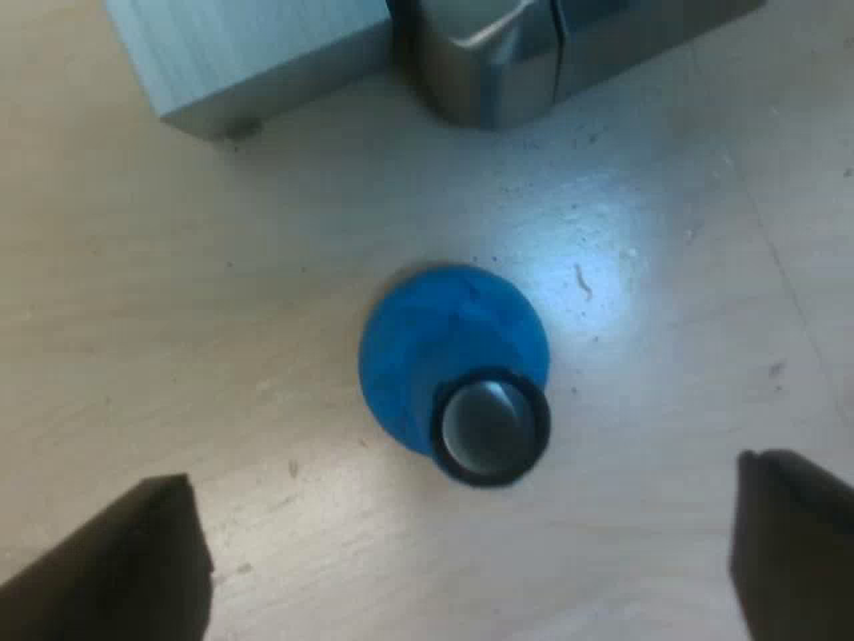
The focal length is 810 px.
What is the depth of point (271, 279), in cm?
21.3
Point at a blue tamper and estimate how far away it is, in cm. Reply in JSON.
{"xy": [455, 346], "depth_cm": 17.1}
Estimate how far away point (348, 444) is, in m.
0.22
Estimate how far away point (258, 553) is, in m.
0.22
